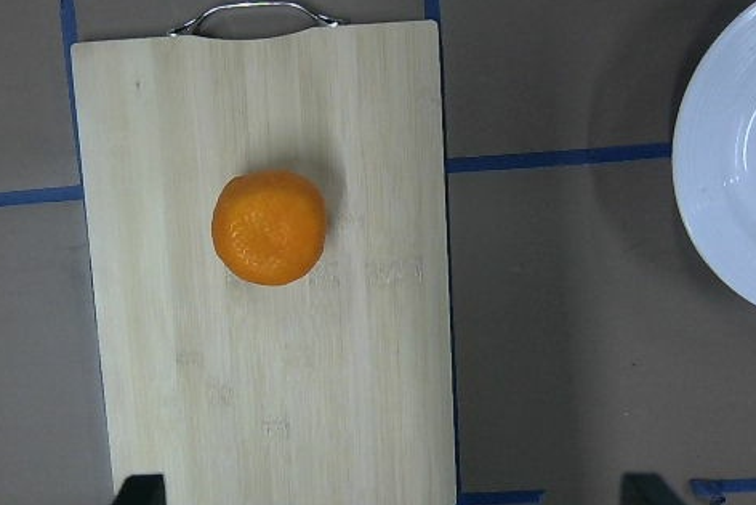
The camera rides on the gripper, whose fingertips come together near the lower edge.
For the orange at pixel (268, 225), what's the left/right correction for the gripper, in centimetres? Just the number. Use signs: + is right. -4.8
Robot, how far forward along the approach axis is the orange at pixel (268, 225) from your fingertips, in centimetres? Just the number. 27.5
